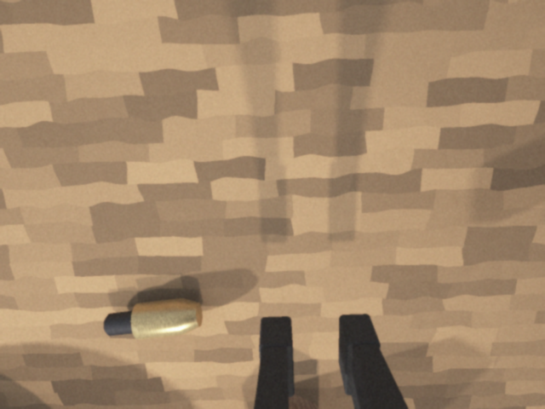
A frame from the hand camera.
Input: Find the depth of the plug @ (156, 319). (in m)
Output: 0.158
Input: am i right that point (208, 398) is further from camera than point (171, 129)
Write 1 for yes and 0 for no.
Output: 1
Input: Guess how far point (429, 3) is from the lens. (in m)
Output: 0.127
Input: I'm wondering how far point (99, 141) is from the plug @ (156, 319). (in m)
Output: 0.074
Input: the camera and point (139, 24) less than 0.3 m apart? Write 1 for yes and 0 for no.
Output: 1
